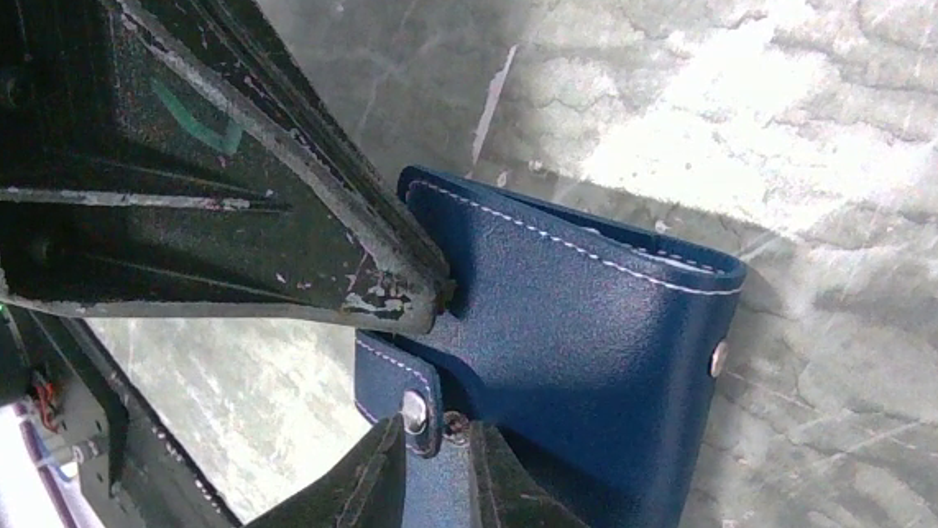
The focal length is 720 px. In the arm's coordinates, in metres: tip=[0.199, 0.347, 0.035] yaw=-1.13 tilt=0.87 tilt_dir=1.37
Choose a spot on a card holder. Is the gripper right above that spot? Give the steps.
Card holder: pixel (592, 347)
Going straight down, the gripper lands at: (447, 427)
Gap right in the image: about 0.031 m
Gap up in the image: about 0.025 m
Image right, in the arm's axes = (cos(yaw), sin(yaw)) = (cos(-1.13), sin(-1.13)) = (0.427, -0.904)
Image up, in the arm's axes = (-sin(yaw), cos(yaw)) = (0.904, 0.427)
Move = gap right * image right + gap up * image up = 0.031 * (0.427, -0.904) + 0.025 * (0.904, 0.427) = (0.036, -0.017) m
Goal = tip + move = (0.199, 0.347) + (0.036, -0.017) = (0.235, 0.330) m
Length of the move = sqrt(0.036^2 + (-0.017)^2) = 0.040 m
Lined up (within 0.02 m)? 0.040 >= 0.02, so no
